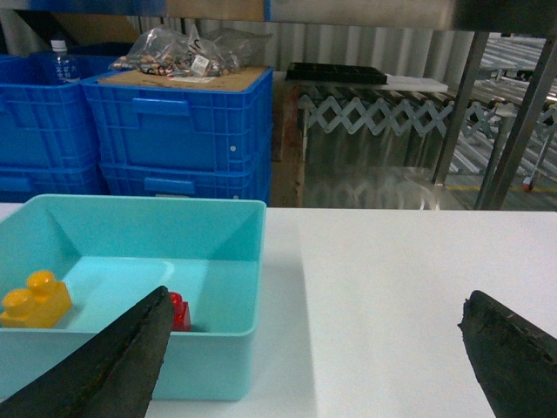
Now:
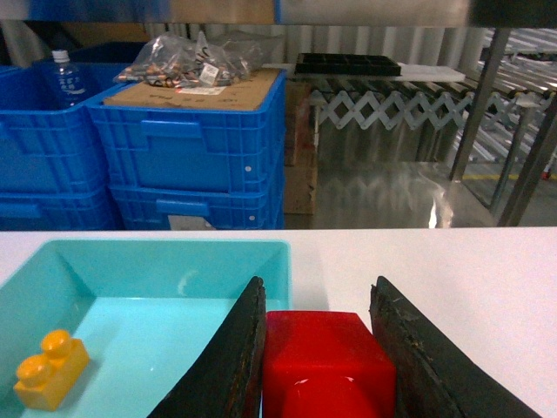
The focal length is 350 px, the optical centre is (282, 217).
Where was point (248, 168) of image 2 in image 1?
[233, 148]
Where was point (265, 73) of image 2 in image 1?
[253, 68]
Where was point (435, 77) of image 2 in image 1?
[420, 87]
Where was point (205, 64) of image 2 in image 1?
[197, 56]
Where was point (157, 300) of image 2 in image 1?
[140, 259]
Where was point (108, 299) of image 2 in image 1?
[92, 257]
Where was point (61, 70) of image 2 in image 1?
[58, 58]
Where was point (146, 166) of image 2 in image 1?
[136, 144]
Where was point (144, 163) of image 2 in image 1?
[133, 141]
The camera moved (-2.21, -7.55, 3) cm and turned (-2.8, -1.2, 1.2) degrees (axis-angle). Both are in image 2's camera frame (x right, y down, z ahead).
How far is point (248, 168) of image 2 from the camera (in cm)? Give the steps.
Match in image 1: (233, 148)
Lens distortion: small
With the camera's turn undone = (233, 148) rotated by (2.8, 1.2, -1.2) degrees = (238, 131)
Parallax in y = 131 - 168 = -37 px
Pixels from centre = 131 - 217 = -86 px
Depth = (focal length * move down - pixels from centre * move ahead) / parallax = (350 * (-7.55) - (-86) * 3) / (-37) = (-2642.5 - (-258)) / (-37) = -2384.5 / (-37) = 64.4 cm
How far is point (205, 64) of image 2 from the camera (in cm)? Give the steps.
Match in image 1: (197, 56)
Lens distortion: small
With the camera's turn undone = (197, 56) rotated by (2.8, 1.2, -1.2) degrees = (199, 37)
Parallax in y = 37 - 64 = -27 px
Pixels from centre = 37 - 217 = -180 px
Depth = (focal length * move down - pixels from centre * move ahead) / parallax = (350 * (-7.55) - (-180) * 3) / (-27) = (-2642.5 - (-540)) / (-27) = -2102.5 / (-27) = 77.9 cm
